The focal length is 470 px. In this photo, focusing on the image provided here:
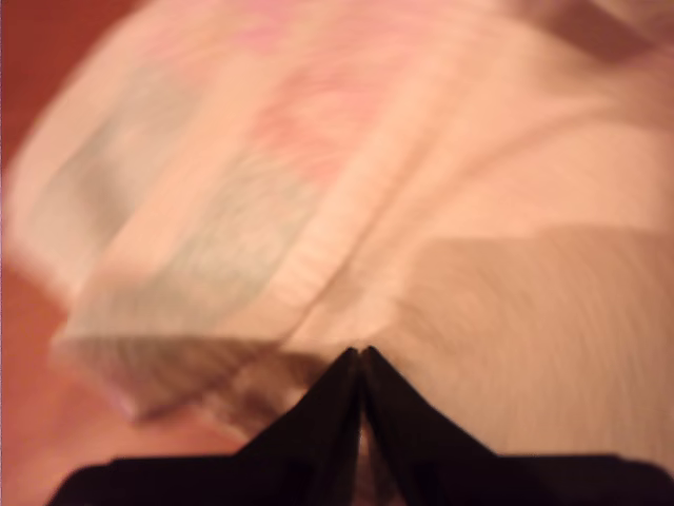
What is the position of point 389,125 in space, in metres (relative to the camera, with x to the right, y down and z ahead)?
(0.012, -0.041, 0.143)

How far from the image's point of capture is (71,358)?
14.6cm

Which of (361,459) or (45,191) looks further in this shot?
(45,191)

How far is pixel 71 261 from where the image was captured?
0.15 metres

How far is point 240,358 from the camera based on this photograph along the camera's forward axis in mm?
135

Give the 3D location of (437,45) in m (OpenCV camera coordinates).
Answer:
(0.027, -0.066, 0.147)

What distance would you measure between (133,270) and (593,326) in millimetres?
133

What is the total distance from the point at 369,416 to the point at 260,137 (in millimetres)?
86

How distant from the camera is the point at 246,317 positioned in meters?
0.14

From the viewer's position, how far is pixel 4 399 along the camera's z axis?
149mm

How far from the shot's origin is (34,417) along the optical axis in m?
0.15

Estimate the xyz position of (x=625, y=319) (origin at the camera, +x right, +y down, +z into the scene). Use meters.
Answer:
(0.076, 0.016, 0.132)

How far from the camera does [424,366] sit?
133 mm

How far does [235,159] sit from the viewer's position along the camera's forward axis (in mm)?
143

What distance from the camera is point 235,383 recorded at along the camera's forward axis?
0.14m

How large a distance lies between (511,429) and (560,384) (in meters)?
0.02

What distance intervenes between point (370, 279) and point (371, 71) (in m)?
0.06

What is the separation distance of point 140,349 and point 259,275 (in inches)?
1.58

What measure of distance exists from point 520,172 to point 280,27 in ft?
0.28
